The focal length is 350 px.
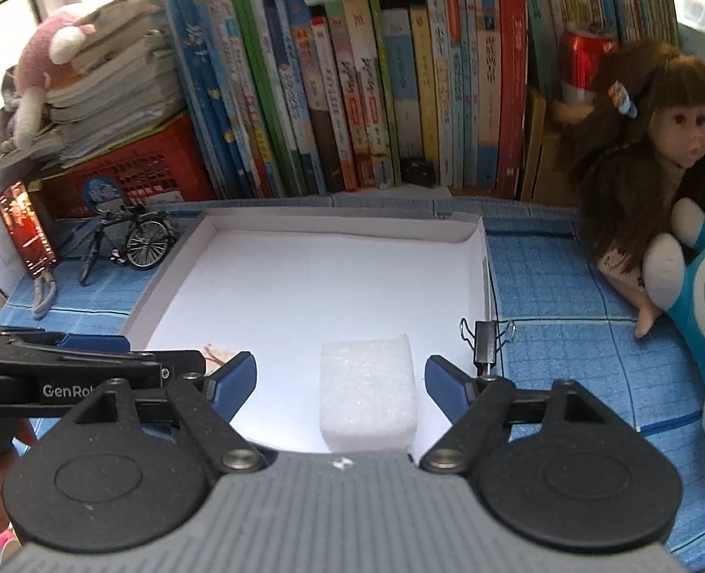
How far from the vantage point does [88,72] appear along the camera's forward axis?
0.868 feet

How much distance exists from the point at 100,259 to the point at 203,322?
24.2cm

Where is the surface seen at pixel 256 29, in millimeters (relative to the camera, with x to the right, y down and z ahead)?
(-94, -255, 270)

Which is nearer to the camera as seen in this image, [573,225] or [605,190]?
[605,190]

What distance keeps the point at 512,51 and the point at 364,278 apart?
0.262 metres

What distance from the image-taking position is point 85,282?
0.374 metres

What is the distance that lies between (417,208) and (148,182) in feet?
1.093

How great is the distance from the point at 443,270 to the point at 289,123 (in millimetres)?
230

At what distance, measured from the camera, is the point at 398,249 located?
0.330 metres

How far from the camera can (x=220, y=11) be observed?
24.0 cm

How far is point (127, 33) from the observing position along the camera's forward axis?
24.8 cm

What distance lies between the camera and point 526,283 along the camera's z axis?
11.26 inches

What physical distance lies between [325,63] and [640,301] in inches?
14.82

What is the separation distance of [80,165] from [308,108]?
13.02 inches

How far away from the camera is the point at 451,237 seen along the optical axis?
1.064 ft

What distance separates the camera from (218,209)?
0.369 m

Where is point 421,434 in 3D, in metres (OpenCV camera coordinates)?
(0.044, 0.094, 0.205)

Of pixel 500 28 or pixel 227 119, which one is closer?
pixel 500 28

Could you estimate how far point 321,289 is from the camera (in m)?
0.312

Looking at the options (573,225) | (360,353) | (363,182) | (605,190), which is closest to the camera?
(360,353)

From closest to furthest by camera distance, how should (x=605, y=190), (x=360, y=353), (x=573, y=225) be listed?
1. (x=360, y=353)
2. (x=605, y=190)
3. (x=573, y=225)

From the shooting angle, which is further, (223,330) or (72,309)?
(72,309)

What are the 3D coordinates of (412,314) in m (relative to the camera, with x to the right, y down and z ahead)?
(0.049, 0.022, 0.281)
